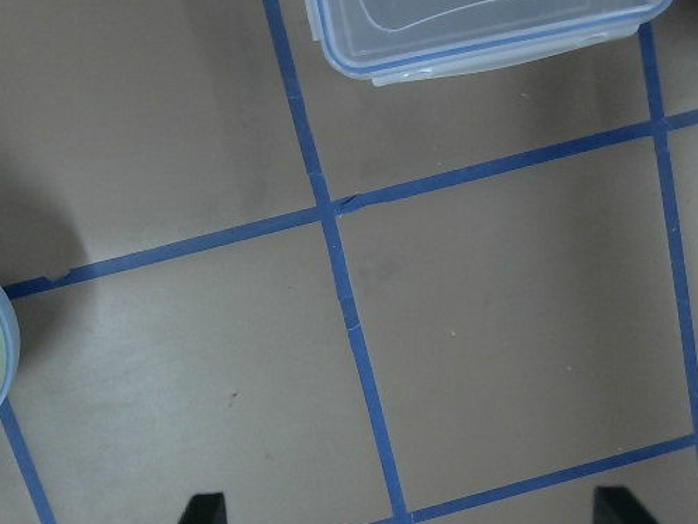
- If you measured straight from the spot at pixel (631, 349) to the spot at pixel (662, 118) with a ruler, what would you get, in millimetres?
- roughly 166 mm
- If you measured straight from the spot at pixel (364, 328) to the spot at pixel (374, 503) with a ruler, what would you get, in millimetres?
- roughly 135 mm
- If you measured straight from the spot at pixel (450, 173) to the spot at pixel (556, 304) with a ruler, what would you get, in millimetres?
- roughly 123 mm
- What's the z-distance of the spot at pixel (374, 503) from the camera, in millimetres?
- roughly 482 mm
- Checking: how far is the spot at pixel (556, 304) from my camera right now, in millimetres?
- roughly 466 mm
- Find the distance between the spot at pixel (365, 172) and the camera. Measure in millimetres.
- roughly 442 mm
